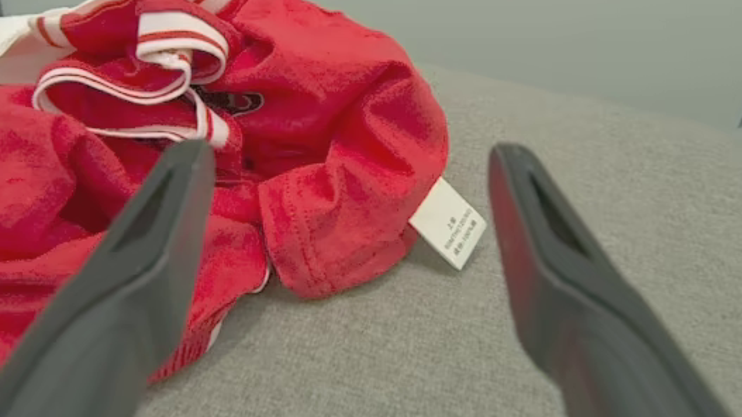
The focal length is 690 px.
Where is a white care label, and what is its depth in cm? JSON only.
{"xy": [448, 223], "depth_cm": 29.3}
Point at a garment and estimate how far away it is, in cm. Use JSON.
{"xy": [197, 57], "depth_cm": 29.2}
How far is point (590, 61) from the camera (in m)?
0.755
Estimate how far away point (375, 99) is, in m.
0.286
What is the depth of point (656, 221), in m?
0.339
